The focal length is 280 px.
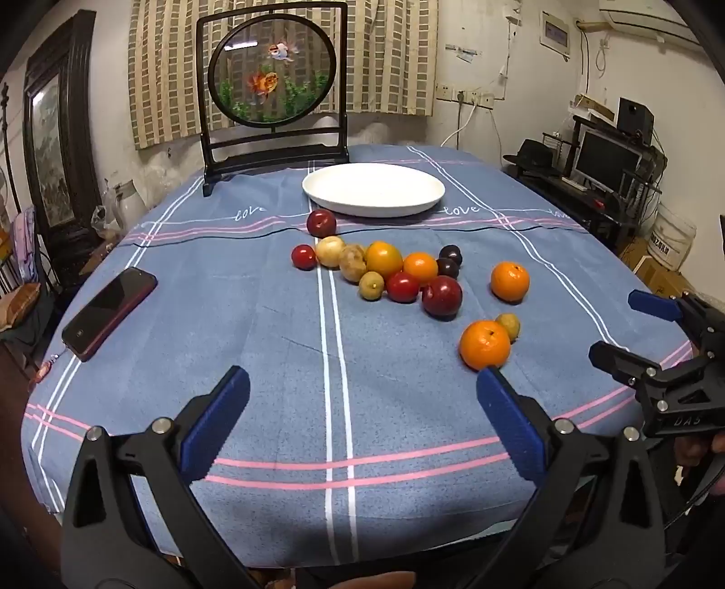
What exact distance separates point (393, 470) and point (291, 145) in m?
1.367

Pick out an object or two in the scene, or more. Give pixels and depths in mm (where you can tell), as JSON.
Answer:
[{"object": "framed goldfish screen", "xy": [274, 91], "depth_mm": 506}, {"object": "dark red phone", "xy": [109, 313]}, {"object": "empty white plate", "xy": [374, 189], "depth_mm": 520}, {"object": "small green fruit", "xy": [509, 326], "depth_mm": 230}]

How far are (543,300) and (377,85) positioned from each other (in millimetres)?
1163

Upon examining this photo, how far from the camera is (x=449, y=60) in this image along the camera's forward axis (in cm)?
98.8

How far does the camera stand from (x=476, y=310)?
0.273 metres

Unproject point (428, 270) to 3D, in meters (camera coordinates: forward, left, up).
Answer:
(0.286, -0.069, 0.018)

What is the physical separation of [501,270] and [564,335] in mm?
102

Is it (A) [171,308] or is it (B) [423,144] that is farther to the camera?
(B) [423,144]

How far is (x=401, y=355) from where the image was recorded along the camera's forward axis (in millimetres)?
230

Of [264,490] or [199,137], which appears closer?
[264,490]

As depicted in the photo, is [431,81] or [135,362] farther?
[431,81]

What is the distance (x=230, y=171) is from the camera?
59.8cm

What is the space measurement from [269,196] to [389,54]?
911 mm

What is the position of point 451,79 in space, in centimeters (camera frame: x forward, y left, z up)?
(105.6, -44.9, 104.6)

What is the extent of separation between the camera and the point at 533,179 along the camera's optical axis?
1173 mm

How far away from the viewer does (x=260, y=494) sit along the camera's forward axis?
0.127m

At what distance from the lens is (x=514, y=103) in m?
1.135

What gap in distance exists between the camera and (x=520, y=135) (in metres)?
1.250
